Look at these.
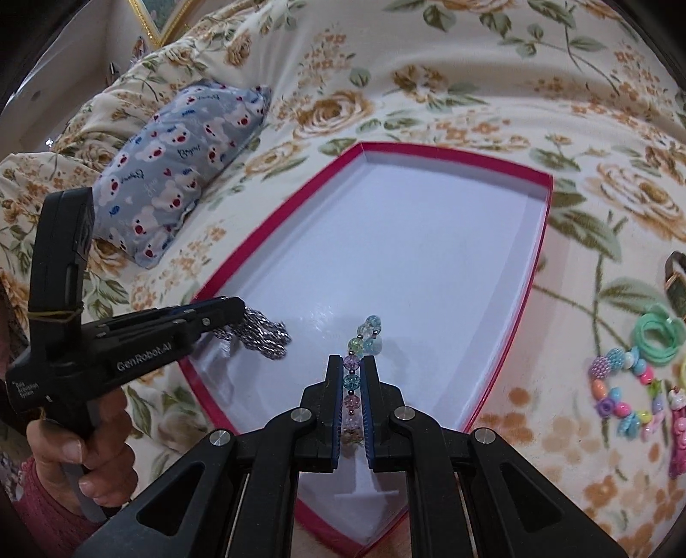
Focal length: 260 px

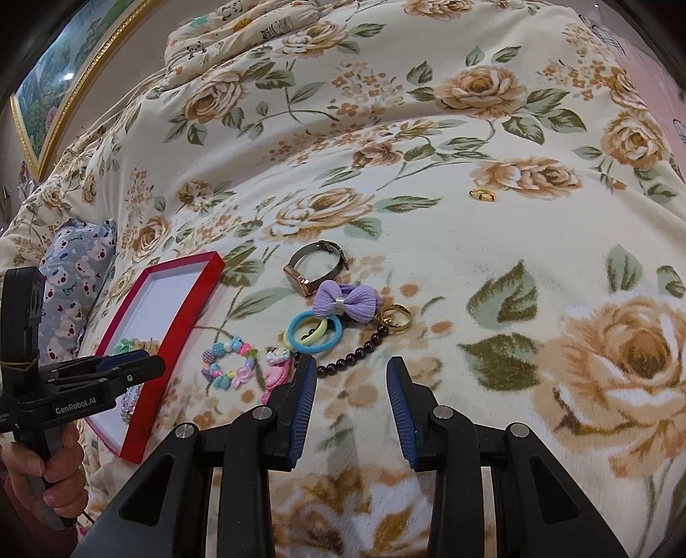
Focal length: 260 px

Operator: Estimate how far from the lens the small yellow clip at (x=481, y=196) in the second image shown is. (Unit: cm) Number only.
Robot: 25.0
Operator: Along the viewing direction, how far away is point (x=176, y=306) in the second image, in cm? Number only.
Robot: 32.0
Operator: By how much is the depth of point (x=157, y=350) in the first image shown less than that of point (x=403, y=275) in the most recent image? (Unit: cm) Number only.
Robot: 11.7
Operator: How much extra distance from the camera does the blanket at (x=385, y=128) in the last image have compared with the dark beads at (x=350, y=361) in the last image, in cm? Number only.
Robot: 25.7
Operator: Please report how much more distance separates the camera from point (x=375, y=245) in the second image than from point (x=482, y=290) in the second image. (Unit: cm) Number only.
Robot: 7.5
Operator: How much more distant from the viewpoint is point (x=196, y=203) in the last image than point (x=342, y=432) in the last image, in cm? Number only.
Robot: 40.3
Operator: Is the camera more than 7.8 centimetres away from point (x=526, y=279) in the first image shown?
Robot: yes
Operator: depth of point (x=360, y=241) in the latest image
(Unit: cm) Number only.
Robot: 26.4
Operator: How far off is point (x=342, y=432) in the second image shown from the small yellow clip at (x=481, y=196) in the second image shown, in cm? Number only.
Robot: 26.6
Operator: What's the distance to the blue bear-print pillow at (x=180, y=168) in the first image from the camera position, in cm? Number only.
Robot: 45.2
